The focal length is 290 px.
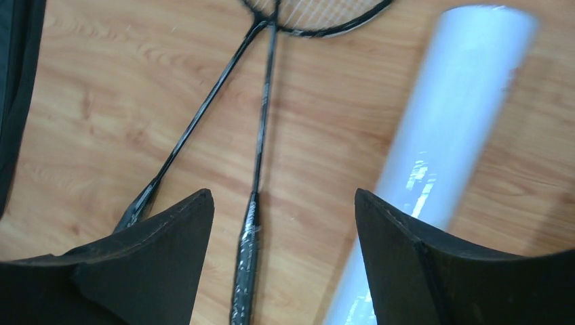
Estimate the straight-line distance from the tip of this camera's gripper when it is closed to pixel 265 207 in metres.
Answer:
0.170

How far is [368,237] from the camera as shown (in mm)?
123

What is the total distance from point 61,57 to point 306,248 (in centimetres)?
40.1

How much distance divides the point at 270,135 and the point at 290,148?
2.6 centimetres

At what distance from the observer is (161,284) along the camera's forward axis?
0.290 ft

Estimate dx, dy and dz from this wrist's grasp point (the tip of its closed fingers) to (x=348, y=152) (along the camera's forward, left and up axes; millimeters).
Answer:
(137, -69, 26)

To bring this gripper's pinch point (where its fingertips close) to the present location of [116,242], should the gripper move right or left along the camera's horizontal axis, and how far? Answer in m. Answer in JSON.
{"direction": "left", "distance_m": 0.041}

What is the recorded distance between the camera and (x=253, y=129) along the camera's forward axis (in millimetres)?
312

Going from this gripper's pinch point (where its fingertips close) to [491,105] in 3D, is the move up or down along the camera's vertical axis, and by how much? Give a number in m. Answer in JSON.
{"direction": "up", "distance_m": 0.055}

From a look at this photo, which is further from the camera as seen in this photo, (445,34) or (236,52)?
(236,52)

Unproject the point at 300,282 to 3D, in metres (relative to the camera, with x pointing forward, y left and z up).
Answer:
(0.311, -0.017, -0.130)

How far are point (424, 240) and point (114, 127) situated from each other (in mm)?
387

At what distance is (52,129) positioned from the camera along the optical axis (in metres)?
0.396

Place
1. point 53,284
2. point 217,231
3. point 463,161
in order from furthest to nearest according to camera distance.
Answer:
point 217,231
point 463,161
point 53,284

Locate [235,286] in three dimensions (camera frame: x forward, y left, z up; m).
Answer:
(0.307, 0.052, -0.133)

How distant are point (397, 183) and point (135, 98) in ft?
1.022

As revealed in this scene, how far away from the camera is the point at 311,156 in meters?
0.297

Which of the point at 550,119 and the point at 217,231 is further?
the point at 217,231

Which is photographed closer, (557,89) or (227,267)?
(557,89)

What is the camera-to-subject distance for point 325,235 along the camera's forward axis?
29.9cm

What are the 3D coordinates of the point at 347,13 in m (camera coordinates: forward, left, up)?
(0.272, -0.059, 0.139)

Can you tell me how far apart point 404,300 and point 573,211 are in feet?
0.830

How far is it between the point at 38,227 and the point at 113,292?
481 mm

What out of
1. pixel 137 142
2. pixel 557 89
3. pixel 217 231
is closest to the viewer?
pixel 557 89

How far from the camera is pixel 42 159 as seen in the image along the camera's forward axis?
0.406m

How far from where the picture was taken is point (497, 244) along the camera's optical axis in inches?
10.06

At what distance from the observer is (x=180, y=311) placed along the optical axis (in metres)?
0.104
